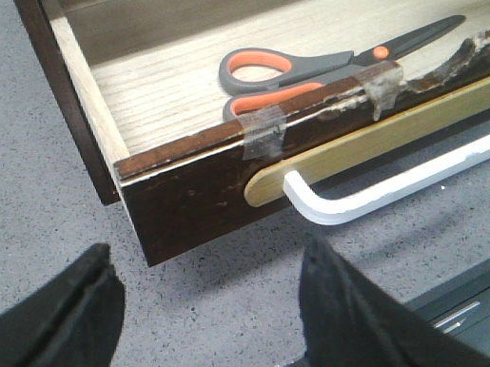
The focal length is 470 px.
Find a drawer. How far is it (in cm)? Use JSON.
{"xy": [132, 40], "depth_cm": 34.5}
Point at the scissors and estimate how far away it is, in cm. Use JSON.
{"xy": [302, 75], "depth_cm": 30.2}
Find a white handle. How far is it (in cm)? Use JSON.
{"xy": [319, 210], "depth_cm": 21.0}
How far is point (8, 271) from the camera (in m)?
0.37
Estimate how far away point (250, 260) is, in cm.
36.3
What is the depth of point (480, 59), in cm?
22.6
